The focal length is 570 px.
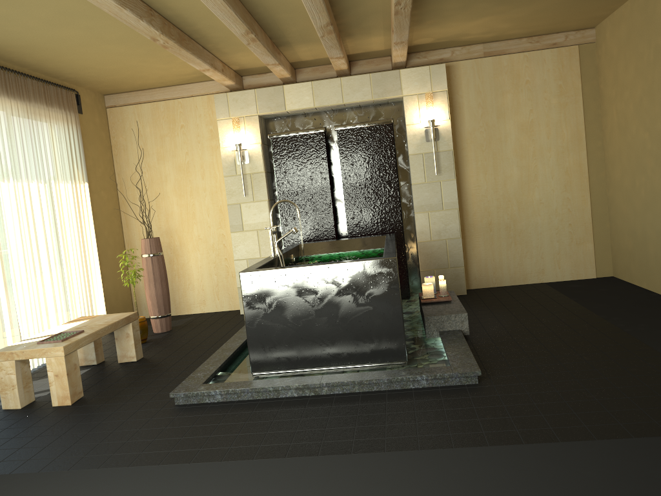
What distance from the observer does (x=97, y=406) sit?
373cm

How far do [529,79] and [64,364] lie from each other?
5216 millimetres

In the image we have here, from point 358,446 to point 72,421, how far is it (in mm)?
1887

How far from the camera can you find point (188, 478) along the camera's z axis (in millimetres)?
2579

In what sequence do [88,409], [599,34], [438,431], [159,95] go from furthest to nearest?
[159,95] > [599,34] > [88,409] > [438,431]

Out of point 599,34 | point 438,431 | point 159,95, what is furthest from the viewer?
point 159,95

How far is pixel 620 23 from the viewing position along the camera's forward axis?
541 centimetres

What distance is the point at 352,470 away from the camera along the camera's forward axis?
2.48m

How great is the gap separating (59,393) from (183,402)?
0.91 meters

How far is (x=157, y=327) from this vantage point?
5877 millimetres

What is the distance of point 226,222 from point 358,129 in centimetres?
187

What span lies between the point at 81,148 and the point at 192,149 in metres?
1.19

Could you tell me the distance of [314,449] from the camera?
2.73 m

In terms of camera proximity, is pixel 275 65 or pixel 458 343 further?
pixel 275 65

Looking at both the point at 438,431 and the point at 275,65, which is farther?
the point at 275,65

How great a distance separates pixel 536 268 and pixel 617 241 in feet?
2.82

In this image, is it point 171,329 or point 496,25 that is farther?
point 171,329

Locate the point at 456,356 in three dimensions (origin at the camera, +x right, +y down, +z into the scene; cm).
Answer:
(81, 75, 369)

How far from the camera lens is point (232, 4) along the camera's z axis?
12.6ft

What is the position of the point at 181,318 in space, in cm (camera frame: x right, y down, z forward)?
(-172, 91, 659)

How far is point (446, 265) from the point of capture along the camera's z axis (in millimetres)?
6082

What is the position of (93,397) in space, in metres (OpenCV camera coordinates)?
(-1.63, 1.09, 3.94)

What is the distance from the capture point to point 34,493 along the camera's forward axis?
8.53ft
